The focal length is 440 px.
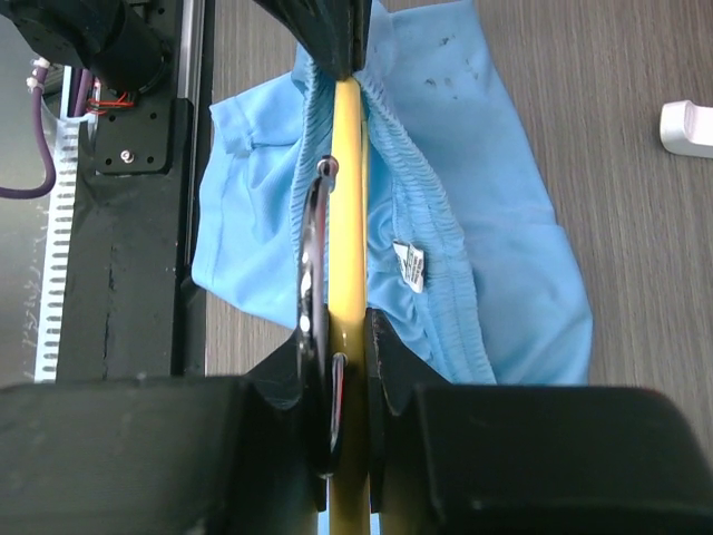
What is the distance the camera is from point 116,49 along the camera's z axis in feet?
1.08

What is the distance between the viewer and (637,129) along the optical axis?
0.33 metres

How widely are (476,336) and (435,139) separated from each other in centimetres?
15.0

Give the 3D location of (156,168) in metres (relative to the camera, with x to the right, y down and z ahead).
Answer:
(-0.174, -0.085, 0.374)

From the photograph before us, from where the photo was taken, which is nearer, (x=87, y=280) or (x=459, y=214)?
(x=459, y=214)

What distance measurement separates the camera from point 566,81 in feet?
1.13

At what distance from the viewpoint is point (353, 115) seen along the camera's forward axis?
6.68 inches

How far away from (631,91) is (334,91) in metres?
0.27

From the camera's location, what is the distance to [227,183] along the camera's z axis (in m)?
0.37

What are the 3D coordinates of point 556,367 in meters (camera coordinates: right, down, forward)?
(0.136, 0.069, 0.298)

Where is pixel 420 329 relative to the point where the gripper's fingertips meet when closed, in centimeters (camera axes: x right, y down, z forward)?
(4.6, 2.6, 15.7)

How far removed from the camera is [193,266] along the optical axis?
361 millimetres

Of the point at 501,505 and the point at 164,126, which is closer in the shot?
the point at 501,505

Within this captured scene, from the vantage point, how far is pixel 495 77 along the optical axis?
335 mm

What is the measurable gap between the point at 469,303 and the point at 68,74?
16.61 inches

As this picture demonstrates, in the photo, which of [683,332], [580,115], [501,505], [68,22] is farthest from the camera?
[580,115]

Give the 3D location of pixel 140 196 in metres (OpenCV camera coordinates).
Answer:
(-0.190, -0.062, 0.380)

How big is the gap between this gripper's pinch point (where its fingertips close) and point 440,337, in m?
0.15

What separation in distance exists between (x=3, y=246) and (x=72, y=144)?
11.2cm

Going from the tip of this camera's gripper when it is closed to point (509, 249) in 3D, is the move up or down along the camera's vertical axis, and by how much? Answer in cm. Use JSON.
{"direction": "up", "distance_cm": 3.1}

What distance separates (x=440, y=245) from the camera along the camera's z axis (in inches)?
11.54

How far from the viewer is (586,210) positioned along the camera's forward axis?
33.1 centimetres

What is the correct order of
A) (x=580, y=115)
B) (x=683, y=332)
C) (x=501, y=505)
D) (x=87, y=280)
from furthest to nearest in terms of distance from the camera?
(x=87, y=280) > (x=580, y=115) > (x=683, y=332) > (x=501, y=505)

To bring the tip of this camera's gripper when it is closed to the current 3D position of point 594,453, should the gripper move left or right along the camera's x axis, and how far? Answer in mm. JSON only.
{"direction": "right", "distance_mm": 20}

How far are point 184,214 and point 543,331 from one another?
303mm

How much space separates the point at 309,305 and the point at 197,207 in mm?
323
